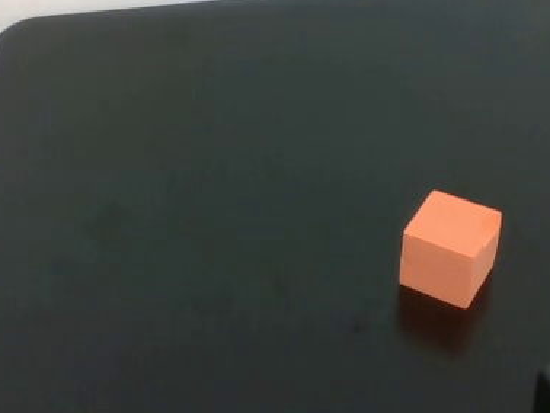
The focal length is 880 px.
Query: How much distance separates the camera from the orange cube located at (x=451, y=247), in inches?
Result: Around 16.5 inches
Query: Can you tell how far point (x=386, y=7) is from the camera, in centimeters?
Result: Around 64.9 centimeters
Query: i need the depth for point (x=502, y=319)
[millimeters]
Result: Around 426 millimeters
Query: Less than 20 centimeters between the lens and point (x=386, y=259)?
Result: No
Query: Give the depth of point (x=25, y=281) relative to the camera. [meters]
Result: Around 0.457 meters
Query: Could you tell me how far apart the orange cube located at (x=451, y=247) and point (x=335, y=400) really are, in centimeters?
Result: Around 9.1 centimeters
